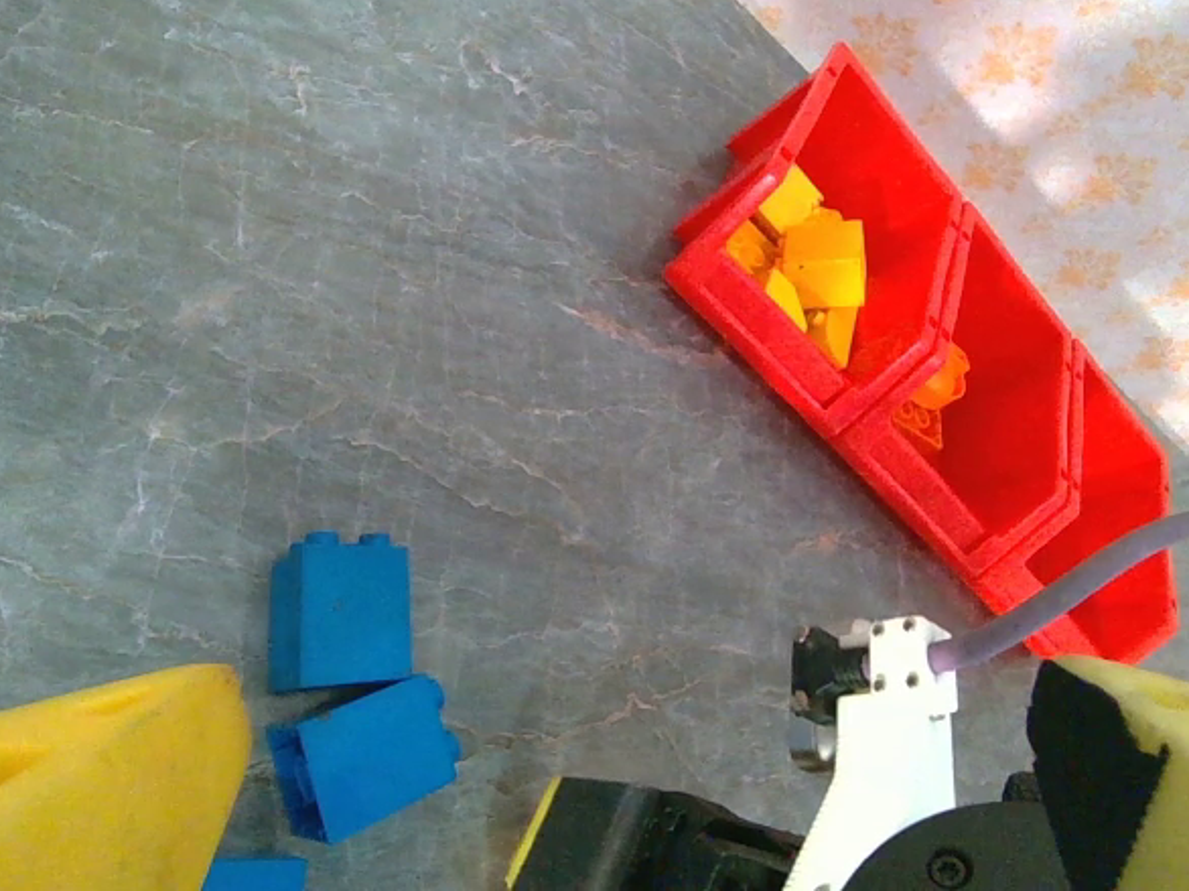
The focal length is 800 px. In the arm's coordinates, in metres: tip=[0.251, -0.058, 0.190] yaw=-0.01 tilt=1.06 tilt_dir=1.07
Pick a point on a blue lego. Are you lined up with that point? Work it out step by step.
Blue lego: at (337, 622)
Going straight down, the gripper lands at: (228, 739)
Gap right in the image ≈ 0.015 m
Gap up in the image ≈ 0.030 m
Image right, in the arm's axes = (cos(yaw), sin(yaw)) = (cos(-0.01), sin(-0.01)) = (1.000, -0.010)
Image up, in the arm's axes = (-sin(yaw), cos(yaw)) = (0.010, 1.000)
Move = gap right × image right + gap up × image up = 0.015 × (1.000, -0.010) + 0.030 × (0.010, 1.000) = (0.015, 0.030) m
Goal = tip + move = (0.251, -0.058) + (0.015, 0.030) = (0.266, -0.028) m
Distance to move = √(0.015² + 0.030²) = 0.034 m
Lined up (within 0.02 m)? 0.034 ≥ 0.02, so no
